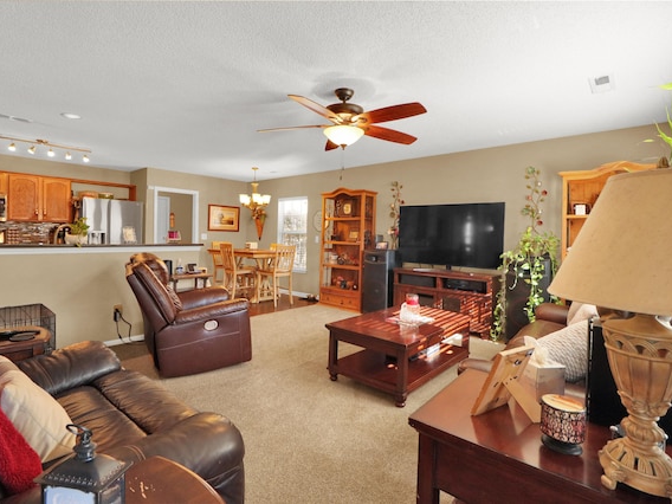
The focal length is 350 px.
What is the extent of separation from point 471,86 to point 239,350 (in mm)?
3033

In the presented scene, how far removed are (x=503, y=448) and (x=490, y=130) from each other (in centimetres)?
377

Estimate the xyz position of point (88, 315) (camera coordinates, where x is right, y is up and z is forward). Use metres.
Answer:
(-2.59, -0.66, 3.65)

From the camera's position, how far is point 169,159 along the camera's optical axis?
579cm

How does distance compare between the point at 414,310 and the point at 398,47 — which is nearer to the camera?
the point at 398,47

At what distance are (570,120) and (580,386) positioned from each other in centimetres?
315

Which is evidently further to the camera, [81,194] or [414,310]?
[81,194]

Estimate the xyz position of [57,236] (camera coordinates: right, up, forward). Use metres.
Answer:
(-4.92, 0.28, 6.16)

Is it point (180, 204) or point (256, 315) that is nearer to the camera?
point (256, 315)

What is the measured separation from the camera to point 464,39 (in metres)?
2.16

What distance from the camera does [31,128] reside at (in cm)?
412

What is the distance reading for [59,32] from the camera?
2.18 metres

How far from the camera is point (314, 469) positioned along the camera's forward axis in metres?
1.86

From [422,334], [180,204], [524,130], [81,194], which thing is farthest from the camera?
[180,204]

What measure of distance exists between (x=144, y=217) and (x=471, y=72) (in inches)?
247

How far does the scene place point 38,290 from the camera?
3.35 metres

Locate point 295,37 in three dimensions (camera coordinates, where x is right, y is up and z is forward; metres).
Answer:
(-0.25, 1.34, 2.18)

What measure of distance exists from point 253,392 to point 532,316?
9.89 feet

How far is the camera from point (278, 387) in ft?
9.33

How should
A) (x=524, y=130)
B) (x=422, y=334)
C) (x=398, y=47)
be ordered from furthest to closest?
(x=524, y=130) → (x=422, y=334) → (x=398, y=47)

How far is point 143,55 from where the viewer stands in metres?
2.42

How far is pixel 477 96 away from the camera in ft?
9.86

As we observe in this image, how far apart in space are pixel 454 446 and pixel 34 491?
110 centimetres
